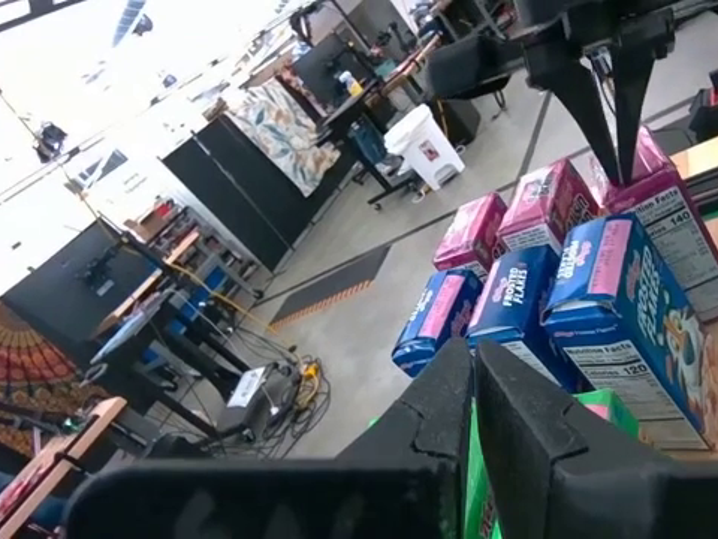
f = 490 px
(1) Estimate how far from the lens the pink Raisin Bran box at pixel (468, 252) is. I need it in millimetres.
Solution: About 357 mm.
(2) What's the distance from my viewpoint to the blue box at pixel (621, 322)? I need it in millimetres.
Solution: About 220 mm.
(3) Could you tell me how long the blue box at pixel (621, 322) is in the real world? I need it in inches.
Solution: About 5.3 in.
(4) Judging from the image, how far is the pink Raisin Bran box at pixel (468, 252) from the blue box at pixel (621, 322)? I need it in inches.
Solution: About 6.0 in.
